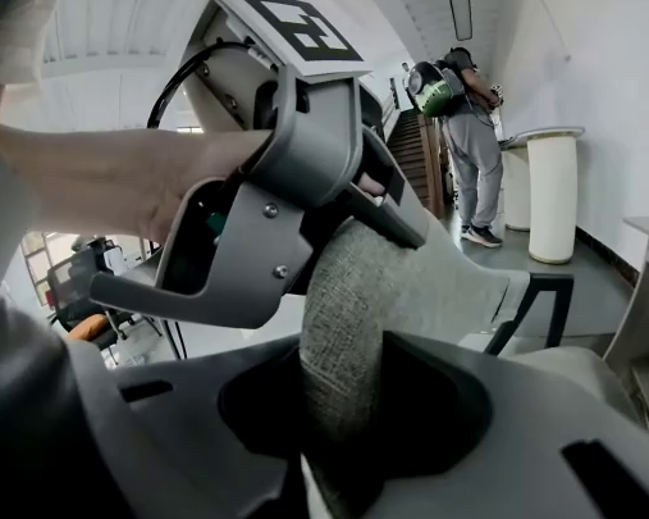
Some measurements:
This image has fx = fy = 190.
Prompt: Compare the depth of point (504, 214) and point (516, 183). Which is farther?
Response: My answer is point (504, 214).

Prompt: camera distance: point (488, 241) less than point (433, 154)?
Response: yep

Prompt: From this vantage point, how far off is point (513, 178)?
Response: 0.991m, roughly.

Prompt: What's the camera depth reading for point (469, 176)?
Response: Its depth is about 1.097m.

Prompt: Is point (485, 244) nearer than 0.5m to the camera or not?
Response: nope

